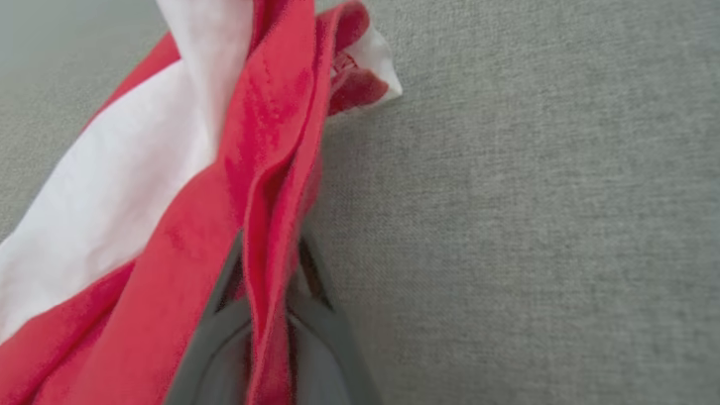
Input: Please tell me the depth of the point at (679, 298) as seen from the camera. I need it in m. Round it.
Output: I'd say 0.12 meters.
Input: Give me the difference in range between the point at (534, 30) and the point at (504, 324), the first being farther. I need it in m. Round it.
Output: 0.04 meters, approximately.
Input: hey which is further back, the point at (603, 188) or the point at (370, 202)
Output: The point at (370, 202), by depth.
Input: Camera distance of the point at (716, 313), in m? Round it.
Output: It's roughly 0.12 meters from the lens.
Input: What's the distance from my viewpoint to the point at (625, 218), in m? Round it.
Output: About 0.13 meters.
